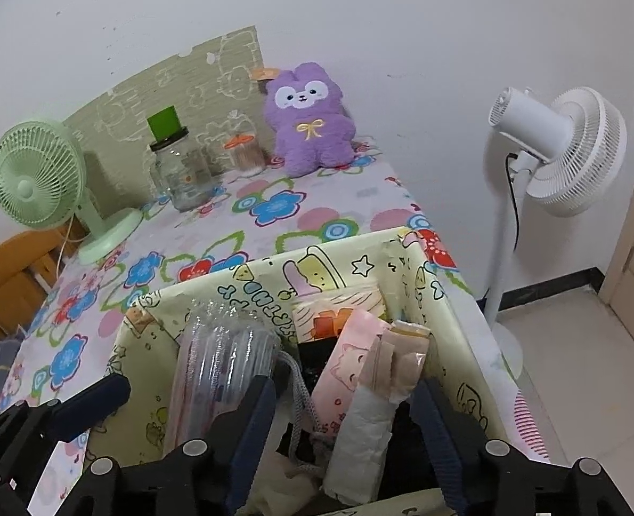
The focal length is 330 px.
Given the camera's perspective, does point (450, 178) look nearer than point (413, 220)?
No

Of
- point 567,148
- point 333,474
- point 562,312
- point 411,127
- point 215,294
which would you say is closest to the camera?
point 333,474

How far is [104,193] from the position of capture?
2.133 ft

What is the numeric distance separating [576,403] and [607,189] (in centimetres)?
71.0

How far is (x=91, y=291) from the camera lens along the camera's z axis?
1.475 feet

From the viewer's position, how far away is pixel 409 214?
0.373 m

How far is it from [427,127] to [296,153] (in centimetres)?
31.6

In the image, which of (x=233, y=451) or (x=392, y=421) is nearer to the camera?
(x=233, y=451)

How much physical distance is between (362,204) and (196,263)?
226 mm

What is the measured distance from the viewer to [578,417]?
0.658 meters

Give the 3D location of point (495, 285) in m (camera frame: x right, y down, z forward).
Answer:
(0.457, 0.060, 0.755)

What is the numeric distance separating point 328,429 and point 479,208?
777 millimetres

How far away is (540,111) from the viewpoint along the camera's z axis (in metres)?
0.448

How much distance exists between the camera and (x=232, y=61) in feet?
1.755

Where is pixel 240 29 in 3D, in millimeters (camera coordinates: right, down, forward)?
(-151, -433, 497)

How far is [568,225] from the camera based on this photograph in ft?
2.712

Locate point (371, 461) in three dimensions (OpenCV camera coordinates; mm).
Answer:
(22, 86, 118)

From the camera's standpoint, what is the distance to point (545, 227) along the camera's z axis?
83.0 cm

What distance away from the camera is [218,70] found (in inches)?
21.32

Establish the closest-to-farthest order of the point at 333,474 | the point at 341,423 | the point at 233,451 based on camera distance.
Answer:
the point at 233,451, the point at 333,474, the point at 341,423

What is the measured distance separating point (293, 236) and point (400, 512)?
335mm

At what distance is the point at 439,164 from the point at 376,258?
59.3 cm

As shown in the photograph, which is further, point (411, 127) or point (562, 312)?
point (562, 312)
